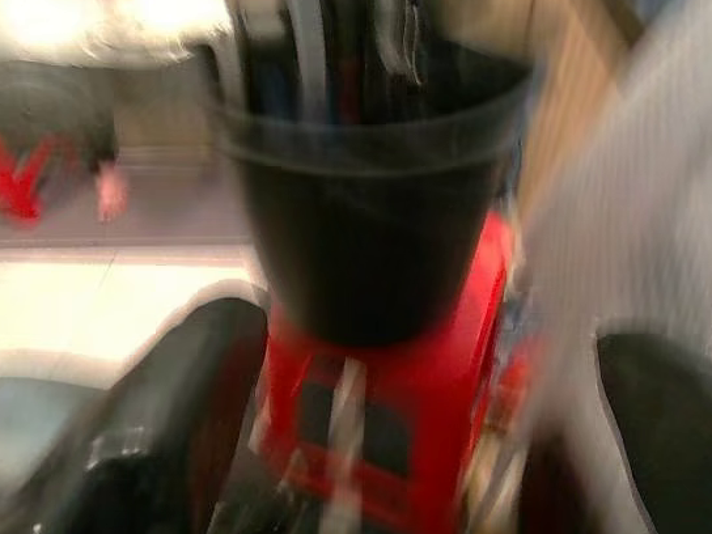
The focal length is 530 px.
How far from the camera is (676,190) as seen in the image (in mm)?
275

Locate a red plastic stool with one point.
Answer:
(405,390)

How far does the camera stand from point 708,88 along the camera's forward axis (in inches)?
10.36

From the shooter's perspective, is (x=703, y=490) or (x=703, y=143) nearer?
(x=703, y=490)

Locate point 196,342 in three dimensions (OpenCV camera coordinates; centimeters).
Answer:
(-2.3, 1.1, 7.6)

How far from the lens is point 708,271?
241 mm

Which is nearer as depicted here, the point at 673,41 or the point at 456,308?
the point at 673,41

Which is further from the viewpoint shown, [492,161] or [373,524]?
[373,524]

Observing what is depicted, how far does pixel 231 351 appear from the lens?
79 mm

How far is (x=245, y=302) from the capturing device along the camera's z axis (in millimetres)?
98

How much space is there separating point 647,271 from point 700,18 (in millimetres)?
136

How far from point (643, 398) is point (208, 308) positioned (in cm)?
7.3

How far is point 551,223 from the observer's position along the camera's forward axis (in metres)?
0.412

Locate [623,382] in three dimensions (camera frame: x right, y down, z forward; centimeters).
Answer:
(4.6, 2.0, 9.1)

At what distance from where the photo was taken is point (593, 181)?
34.7 cm

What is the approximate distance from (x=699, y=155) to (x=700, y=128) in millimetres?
14

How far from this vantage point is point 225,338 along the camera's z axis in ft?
0.262

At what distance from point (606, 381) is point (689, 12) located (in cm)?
28.0
